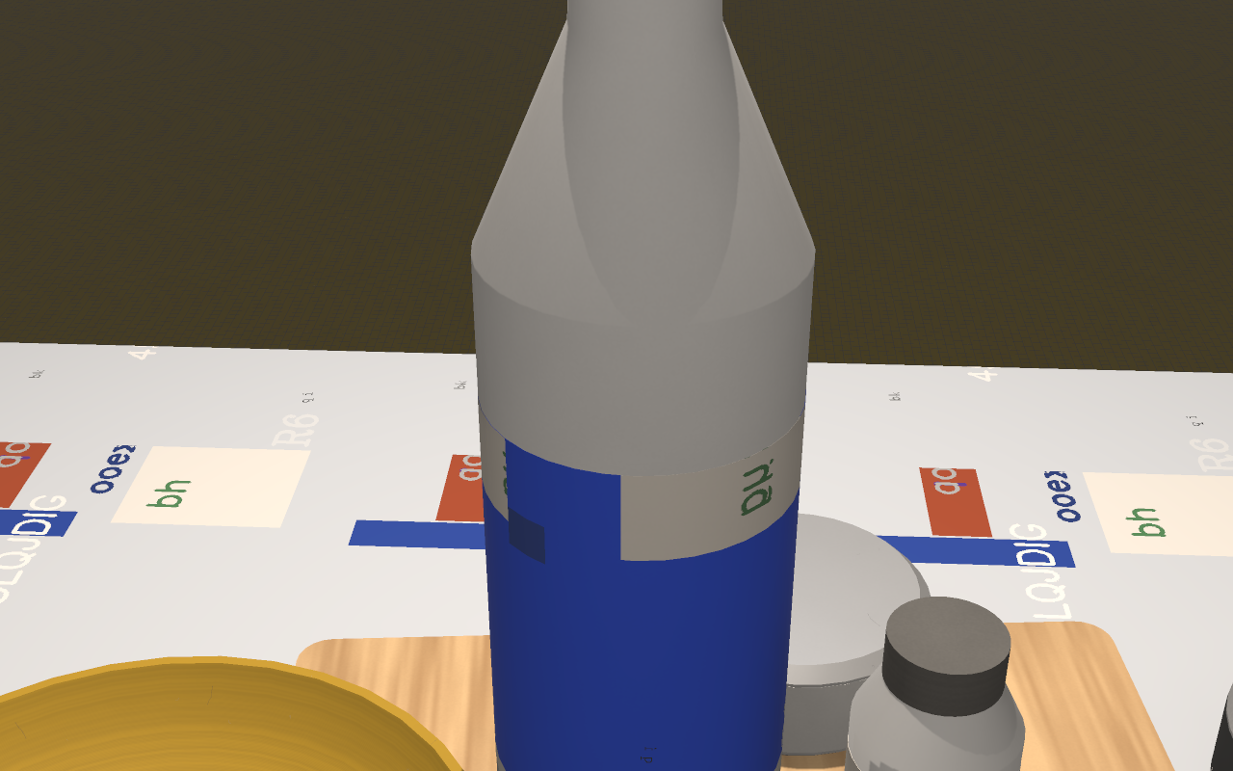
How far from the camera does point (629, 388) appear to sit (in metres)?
0.333

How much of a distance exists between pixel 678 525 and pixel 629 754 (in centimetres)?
6.6

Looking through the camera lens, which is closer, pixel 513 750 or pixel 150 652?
pixel 513 750

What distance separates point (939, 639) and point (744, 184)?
13.1 cm

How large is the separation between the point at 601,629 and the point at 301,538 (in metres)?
0.243

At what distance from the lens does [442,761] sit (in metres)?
0.425

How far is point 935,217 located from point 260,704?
2.484 metres

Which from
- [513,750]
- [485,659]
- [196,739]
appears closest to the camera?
[513,750]

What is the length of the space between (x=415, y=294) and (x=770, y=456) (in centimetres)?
224.8

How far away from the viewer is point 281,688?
1.497 ft

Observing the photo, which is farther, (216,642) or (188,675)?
(216,642)

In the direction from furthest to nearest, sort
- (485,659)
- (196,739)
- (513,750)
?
(485,659), (196,739), (513,750)

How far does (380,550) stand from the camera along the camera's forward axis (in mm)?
575

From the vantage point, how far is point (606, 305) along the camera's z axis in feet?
1.068

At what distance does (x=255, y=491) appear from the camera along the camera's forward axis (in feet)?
1.996

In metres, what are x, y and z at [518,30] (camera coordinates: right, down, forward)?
(-0.225, -0.817, 3.723)

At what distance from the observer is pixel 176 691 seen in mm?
459

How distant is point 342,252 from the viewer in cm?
270.4

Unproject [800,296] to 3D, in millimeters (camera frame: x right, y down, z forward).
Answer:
(39, -19, 344)

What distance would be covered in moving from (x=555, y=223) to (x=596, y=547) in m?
0.074

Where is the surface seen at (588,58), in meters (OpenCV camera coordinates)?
(-0.006, -0.065, 0.323)

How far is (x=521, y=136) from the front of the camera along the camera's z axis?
34.1cm
